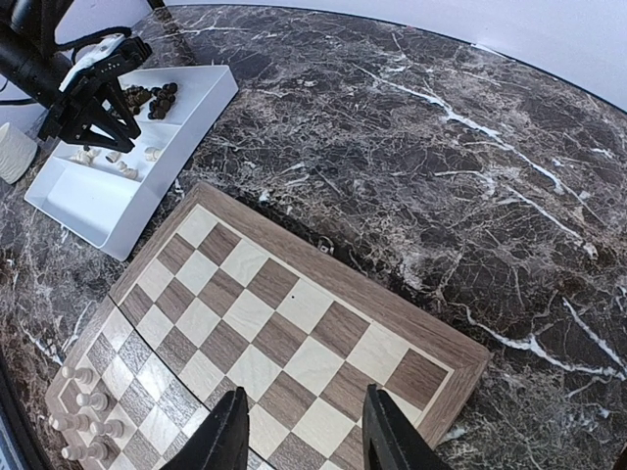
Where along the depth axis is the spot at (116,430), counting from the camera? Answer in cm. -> 21.1
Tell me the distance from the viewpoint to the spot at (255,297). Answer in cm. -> 24.4
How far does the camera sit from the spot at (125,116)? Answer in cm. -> 32.4
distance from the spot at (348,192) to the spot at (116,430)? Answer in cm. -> 28.6
